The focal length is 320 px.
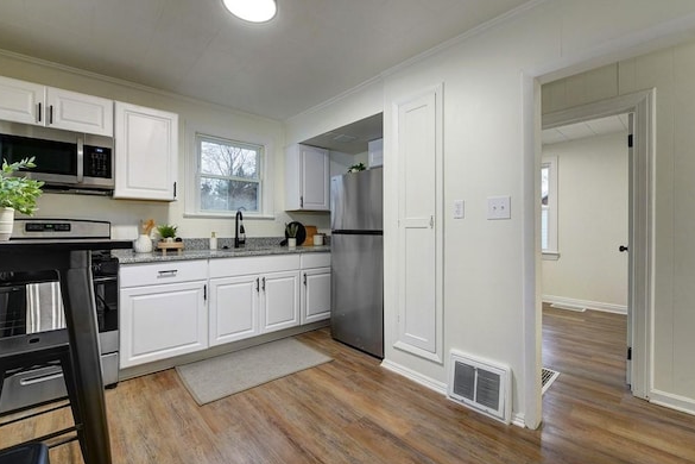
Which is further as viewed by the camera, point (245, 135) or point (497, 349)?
point (245, 135)

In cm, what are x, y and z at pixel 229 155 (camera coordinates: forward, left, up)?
(355, 130, 84)

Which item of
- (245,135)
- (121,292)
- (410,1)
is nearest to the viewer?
(410,1)

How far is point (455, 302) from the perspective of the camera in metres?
2.15

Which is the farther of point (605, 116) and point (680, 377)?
point (605, 116)

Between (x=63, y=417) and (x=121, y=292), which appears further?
(x=121, y=292)

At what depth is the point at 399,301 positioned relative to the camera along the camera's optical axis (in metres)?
2.52

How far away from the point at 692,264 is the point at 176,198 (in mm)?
3757

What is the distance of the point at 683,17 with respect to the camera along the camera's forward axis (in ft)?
4.60

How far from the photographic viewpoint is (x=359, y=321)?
9.60 feet

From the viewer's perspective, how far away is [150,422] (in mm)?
1811

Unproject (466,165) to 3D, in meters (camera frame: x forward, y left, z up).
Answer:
(2.10, -0.77, 0.43)

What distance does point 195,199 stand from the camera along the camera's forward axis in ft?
10.6

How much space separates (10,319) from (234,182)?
2.16 m

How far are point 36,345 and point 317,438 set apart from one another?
1319mm

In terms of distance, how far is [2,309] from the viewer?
180 centimetres

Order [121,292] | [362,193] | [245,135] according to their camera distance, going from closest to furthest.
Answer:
[121,292]
[362,193]
[245,135]

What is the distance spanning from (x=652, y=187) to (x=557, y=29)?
1217 mm

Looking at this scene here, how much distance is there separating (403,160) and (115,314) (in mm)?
2335

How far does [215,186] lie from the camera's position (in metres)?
3.44

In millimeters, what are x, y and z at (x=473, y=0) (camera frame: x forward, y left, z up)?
(1812, -699, 1285)

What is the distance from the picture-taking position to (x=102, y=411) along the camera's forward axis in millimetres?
1101

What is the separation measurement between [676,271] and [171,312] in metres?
3.45
